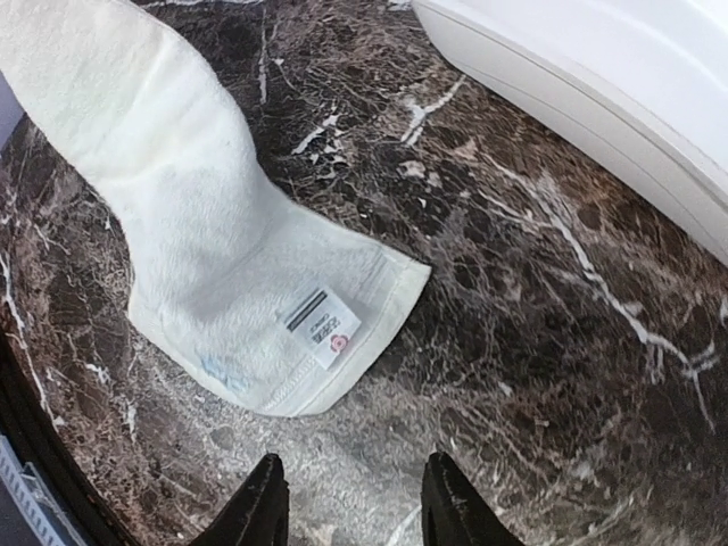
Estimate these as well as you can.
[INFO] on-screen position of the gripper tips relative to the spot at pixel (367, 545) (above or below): above
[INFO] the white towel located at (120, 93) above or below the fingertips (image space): above
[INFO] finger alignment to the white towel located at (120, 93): 13.7 centimetres to the left, then 10.3 centimetres up
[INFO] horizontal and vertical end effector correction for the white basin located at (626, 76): 19.3 centimetres to the right, then 12.5 centimetres up
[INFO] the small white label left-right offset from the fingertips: 1.7 centimetres to the left
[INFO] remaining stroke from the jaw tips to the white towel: 14.8 centimetres
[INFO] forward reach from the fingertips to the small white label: 10.5 centimetres
